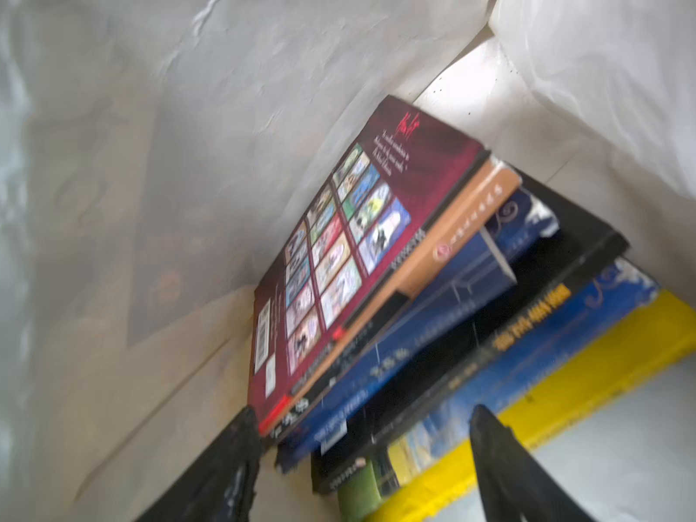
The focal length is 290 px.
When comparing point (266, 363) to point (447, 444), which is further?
point (266, 363)

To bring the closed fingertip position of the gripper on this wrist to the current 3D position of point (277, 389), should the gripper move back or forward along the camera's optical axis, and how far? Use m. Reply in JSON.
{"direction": "forward", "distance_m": 0.063}

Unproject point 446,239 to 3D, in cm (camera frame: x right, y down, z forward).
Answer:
(3.9, -0.8, 11.5)

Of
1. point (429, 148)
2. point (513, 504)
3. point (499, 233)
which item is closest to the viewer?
point (513, 504)

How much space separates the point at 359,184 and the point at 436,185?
6.7 cm

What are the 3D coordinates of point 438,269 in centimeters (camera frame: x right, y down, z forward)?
(3.8, 0.3, 12.2)

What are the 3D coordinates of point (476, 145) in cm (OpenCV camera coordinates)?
(4.9, -4.1, 11.0)

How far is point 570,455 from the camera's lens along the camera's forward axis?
6.35 inches

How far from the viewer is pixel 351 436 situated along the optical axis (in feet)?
0.516

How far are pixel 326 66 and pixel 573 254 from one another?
144mm

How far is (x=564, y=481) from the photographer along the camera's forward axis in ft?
0.526

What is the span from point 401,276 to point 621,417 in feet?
0.459

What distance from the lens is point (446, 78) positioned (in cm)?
21.2

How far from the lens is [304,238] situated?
0.209m

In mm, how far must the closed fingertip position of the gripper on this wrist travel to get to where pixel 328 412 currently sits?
59

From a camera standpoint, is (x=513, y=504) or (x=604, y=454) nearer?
(x=513, y=504)

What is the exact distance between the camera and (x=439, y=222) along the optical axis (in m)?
0.115

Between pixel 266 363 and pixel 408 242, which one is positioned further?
pixel 266 363

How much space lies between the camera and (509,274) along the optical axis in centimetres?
10.5

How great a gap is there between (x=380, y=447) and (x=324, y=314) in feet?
0.223

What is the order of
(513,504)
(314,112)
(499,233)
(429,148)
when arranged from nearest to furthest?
(513,504) < (499,233) < (429,148) < (314,112)

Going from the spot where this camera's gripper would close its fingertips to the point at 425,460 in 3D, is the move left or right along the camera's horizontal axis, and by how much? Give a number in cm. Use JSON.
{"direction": "right", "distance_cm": 3.6}

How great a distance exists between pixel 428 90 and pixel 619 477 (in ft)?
0.796

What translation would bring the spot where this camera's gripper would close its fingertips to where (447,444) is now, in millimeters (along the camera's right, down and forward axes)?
(46, 34, 47)

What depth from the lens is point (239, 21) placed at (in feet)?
0.370

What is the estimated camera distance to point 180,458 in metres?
0.140
